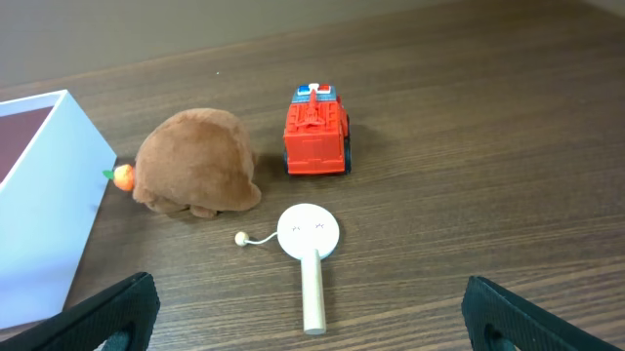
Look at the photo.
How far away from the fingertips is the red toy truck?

18.5 centimetres.

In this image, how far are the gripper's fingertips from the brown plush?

19.0 centimetres.

